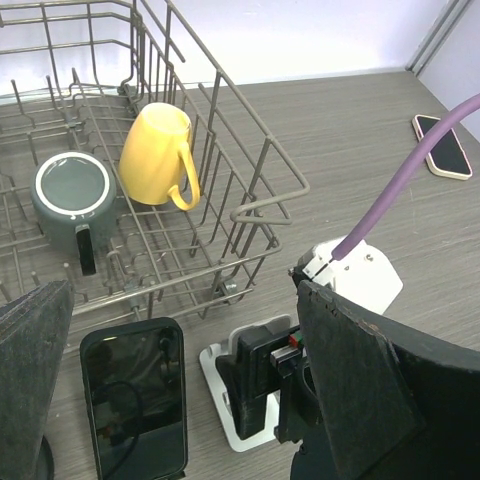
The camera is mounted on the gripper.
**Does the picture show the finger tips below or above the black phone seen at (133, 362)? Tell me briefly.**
The finger tips appear above the black phone seen at (133, 362) in the picture.

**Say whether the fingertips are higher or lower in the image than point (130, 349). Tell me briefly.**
In the image, the fingertips appear higher than point (130, 349).

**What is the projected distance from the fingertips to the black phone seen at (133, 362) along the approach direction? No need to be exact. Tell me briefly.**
3cm ahead.

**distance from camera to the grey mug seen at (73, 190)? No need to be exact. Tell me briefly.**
Somewhere near 39cm.

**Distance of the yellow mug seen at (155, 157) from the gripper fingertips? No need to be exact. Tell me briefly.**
Around 31cm, I'd say.

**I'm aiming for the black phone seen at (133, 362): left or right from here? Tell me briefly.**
Pretty sure it's left.

